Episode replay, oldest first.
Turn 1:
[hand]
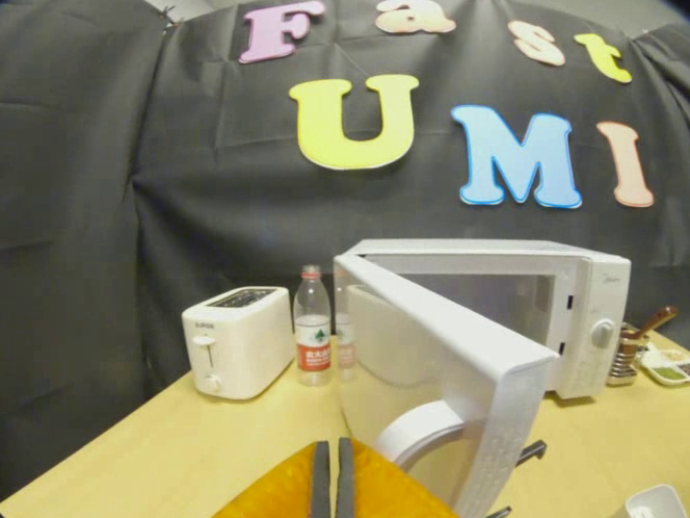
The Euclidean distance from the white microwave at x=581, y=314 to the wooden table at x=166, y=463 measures 642 mm.
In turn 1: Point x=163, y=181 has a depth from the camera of 849 mm.
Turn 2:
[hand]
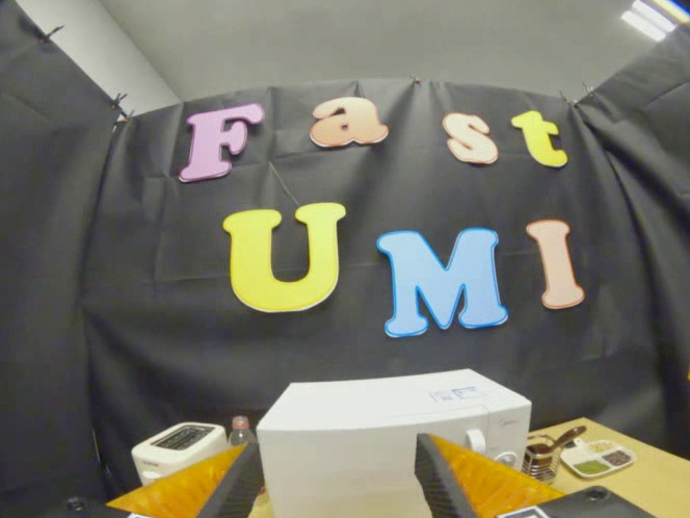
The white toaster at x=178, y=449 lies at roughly 473 mm from the camera.
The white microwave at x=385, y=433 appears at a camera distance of 418 mm.
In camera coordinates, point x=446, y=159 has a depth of 1030 mm.
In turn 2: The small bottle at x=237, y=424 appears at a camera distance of 560 mm.
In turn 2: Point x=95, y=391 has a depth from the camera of 744 mm.
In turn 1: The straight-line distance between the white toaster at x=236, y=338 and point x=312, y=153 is 569 mm.
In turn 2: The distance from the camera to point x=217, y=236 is 929 mm.
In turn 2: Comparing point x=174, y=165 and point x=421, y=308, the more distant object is point x=174, y=165.
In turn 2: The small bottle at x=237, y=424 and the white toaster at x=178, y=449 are 139 mm apart.
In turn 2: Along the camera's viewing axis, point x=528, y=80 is 1918 mm out.
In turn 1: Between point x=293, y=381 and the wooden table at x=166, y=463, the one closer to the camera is the wooden table at x=166, y=463.
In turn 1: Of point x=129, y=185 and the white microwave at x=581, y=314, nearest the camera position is the white microwave at x=581, y=314.
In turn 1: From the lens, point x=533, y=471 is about 284 mm away.
